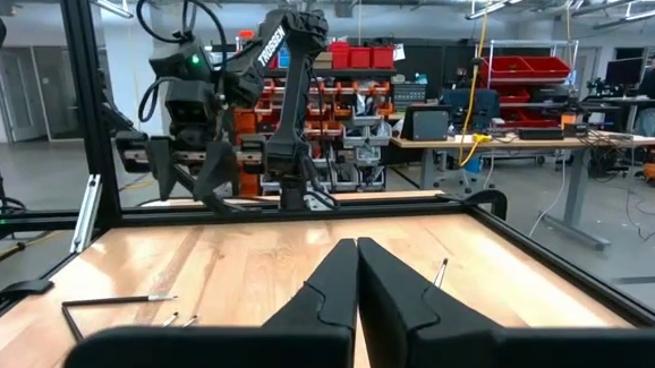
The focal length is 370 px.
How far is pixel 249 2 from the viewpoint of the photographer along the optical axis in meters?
4.664

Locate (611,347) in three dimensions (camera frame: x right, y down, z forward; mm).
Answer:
(27, 16, 35)

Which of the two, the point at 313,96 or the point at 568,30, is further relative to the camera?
the point at 568,30

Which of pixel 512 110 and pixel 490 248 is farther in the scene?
pixel 512 110

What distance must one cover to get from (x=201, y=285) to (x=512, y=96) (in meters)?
3.993

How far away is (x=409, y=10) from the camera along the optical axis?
189.34 inches

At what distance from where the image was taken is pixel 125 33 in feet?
15.241

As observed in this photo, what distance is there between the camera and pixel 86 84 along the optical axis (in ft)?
2.031

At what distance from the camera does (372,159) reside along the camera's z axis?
227.0cm

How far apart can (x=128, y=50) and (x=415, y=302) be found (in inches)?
220.32

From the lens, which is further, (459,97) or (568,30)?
(568,30)

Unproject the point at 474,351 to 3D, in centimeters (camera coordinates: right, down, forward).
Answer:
(1.6, 1.8, 4.0)

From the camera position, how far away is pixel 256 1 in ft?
15.330

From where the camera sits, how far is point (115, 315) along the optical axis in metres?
0.423

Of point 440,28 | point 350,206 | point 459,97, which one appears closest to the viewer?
point 350,206

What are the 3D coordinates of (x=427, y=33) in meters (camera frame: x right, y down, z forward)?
(1.314, -1.976, 4.878)

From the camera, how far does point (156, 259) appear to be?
0.564m

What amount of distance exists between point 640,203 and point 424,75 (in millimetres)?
2547

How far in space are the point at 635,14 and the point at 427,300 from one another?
655.5 centimetres

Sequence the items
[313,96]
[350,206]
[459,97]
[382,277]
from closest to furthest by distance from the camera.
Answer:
1. [382,277]
2. [350,206]
3. [313,96]
4. [459,97]

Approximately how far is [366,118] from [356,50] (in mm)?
403

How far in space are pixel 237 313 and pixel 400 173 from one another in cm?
344.0

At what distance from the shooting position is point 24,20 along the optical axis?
441.3cm
